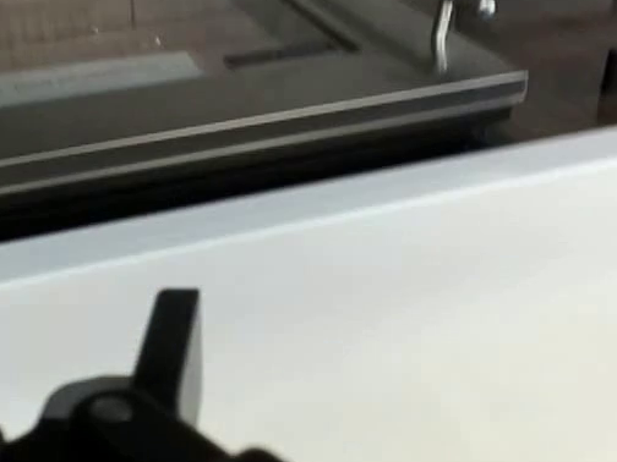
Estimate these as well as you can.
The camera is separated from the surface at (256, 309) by 50 cm.
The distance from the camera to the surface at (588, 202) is 55 cm.
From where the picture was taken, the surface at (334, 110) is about 53 cm away.
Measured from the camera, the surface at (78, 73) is 66 cm away.
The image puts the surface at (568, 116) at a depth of 64 cm.
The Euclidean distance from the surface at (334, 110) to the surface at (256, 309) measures 13 cm.
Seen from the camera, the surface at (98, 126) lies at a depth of 51 cm.
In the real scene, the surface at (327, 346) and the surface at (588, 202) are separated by 18 cm, point to point.
